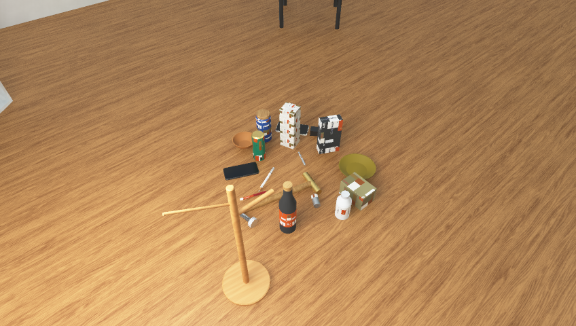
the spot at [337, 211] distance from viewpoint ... 1.32 meters
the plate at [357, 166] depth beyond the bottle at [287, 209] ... 0.33 meters
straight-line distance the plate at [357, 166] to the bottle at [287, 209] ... 0.47 meters
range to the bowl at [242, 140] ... 1.64 meters
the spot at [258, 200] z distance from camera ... 0.92 meters
